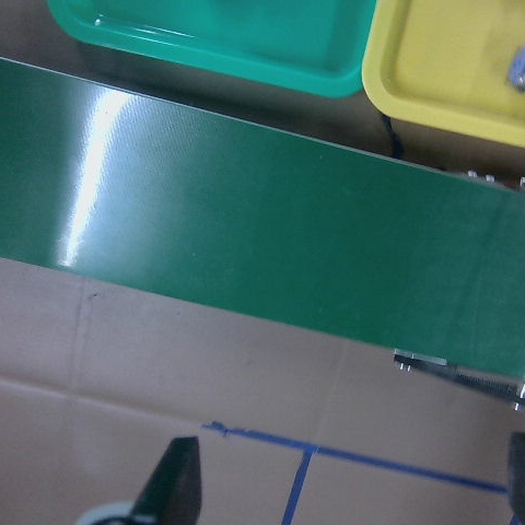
> Where's the long dark-green conveyor belt located at <96, 181> relative to you, gripper frame, all three ways? Round it. Reply in plain English.
Looks like 18 centimetres left, 10 centimetres up and 23 centimetres forward.
